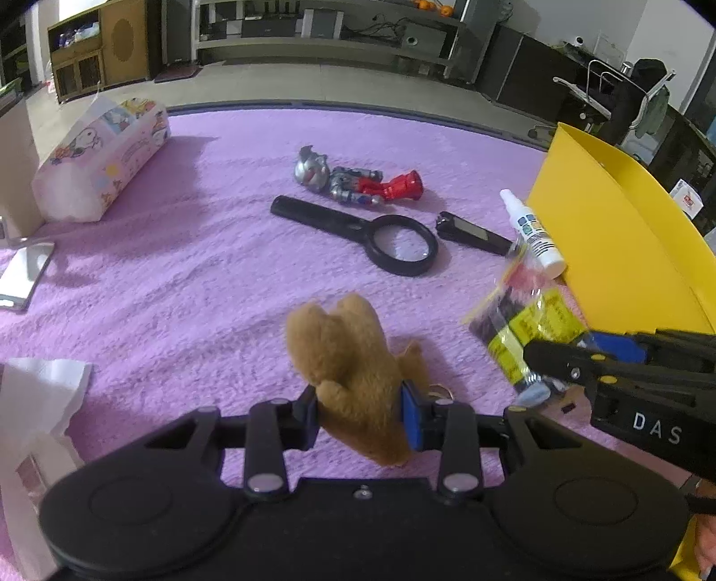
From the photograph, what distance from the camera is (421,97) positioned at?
5.222ft

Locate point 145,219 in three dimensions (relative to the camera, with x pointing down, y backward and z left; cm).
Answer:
(-7.6, -23.4, 19.0)

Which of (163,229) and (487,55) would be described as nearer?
(163,229)

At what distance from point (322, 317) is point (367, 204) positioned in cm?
17.4

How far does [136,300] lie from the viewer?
19.1cm

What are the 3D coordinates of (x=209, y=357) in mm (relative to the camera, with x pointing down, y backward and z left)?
(30, -183, 93)

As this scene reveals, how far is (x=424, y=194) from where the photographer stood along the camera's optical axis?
0.319 m

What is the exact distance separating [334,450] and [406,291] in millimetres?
123

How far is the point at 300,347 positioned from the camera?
0.422ft

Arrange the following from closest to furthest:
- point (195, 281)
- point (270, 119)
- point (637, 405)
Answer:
1. point (637, 405)
2. point (195, 281)
3. point (270, 119)

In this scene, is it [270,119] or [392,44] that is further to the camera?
[392,44]

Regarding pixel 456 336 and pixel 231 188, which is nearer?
pixel 456 336

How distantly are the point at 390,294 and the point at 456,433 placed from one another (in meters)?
0.162

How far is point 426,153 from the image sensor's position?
0.371m

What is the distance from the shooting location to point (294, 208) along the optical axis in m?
0.258

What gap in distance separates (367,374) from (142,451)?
0.092 m

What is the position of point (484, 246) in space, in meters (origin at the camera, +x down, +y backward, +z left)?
(-0.054, -0.281, -0.108)

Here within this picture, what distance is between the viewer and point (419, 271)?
24.7 centimetres

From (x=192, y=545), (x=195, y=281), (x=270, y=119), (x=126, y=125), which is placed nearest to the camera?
(x=192, y=545)

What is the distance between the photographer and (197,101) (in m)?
1.209

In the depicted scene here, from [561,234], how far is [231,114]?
1.383ft

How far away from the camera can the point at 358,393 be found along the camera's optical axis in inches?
5.13

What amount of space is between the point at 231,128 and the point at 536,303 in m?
0.375
